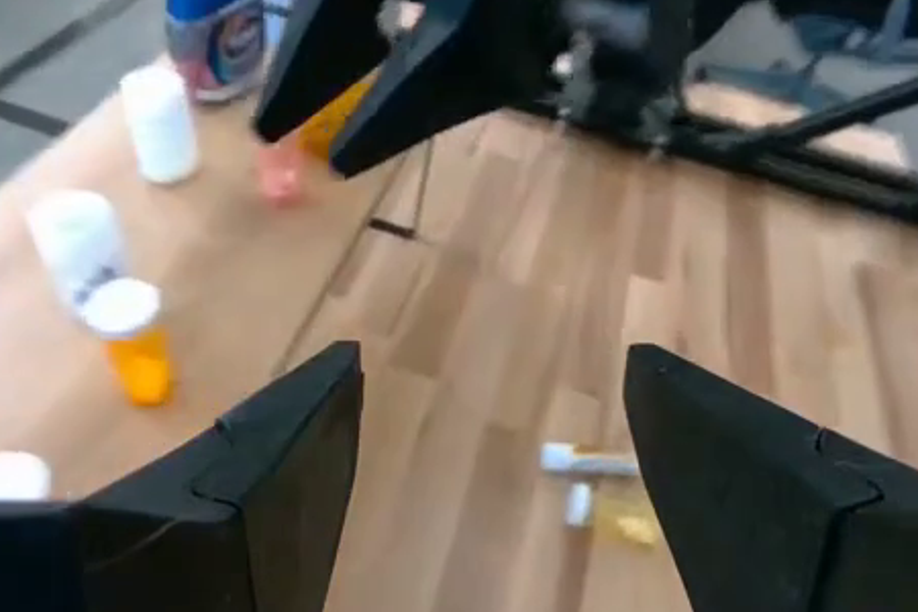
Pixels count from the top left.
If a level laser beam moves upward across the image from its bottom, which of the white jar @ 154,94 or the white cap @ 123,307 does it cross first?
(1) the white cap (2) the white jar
(1)
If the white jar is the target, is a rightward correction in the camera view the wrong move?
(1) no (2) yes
(2)
